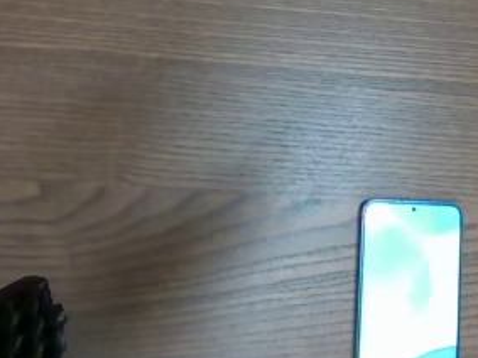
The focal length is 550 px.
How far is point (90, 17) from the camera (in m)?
0.37
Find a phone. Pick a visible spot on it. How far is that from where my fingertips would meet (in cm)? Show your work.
Where the fingertips would meet: pixel (316, 310), depth ≈ 9.5 cm
Phone: pixel (412, 230), depth ≈ 39.2 cm
Forward = object depth - fingertip depth = 39.2 - 9.5 = 29.7 cm
Right of the fingertips ≈ 6.5 cm
Down from the fingertips ≈ 4.8 cm
Distance = √(forward² + right² + down²) = √(29.7² + 6.5² + 4.8²) = 30.8 cm
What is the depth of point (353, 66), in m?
0.41
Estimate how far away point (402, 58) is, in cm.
41.3
